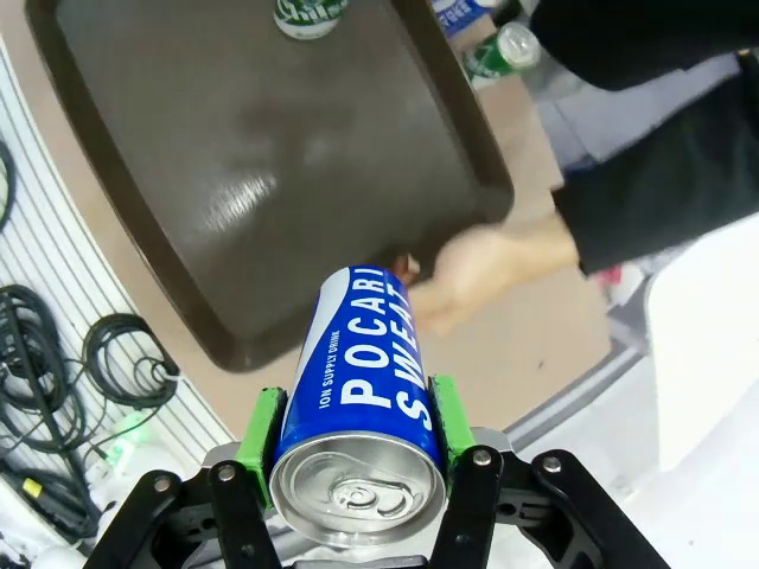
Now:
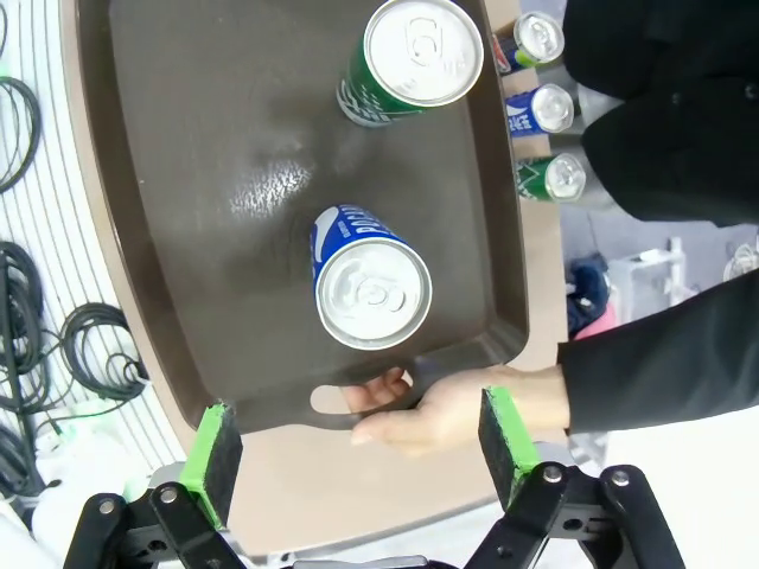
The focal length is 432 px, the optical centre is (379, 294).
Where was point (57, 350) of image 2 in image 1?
[83, 375]
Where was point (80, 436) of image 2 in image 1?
[125, 454]
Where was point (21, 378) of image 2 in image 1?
[56, 415]
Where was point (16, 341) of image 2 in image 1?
[41, 380]
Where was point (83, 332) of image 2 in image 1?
[104, 349]
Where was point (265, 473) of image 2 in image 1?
hidden
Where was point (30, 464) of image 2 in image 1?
[85, 501]
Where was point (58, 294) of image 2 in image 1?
[71, 320]
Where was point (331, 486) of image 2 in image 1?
hidden
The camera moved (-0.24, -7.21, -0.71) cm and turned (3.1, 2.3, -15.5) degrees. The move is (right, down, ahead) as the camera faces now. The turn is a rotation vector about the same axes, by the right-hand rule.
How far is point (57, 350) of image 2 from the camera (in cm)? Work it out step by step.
In image 1: (83, 375)
Lens distortion: too large to triangulate
Estimated depth ≈ 61.2 cm
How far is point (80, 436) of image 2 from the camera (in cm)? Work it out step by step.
In image 1: (125, 454)
Lens distortion: too large to triangulate
Estimated depth ≈ 61.4 cm
